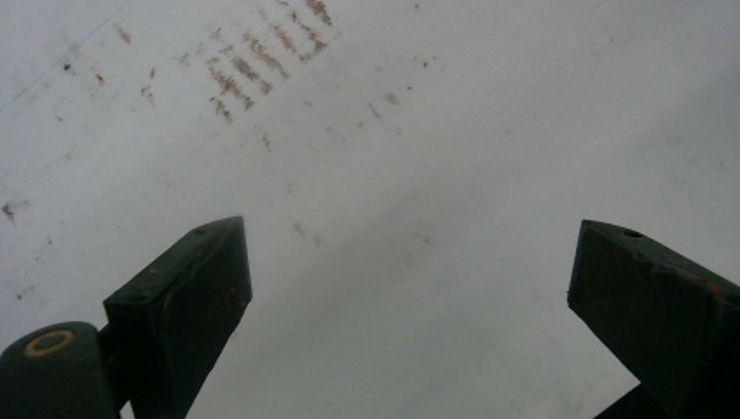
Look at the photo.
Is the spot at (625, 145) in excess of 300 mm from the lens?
no
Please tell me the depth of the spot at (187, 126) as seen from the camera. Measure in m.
0.196 m
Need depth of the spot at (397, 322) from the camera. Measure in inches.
8.2 in
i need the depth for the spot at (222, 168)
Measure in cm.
19.8 cm
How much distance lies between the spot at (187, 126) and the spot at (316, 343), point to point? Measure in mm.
133 mm
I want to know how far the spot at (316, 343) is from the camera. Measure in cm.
20.5 cm
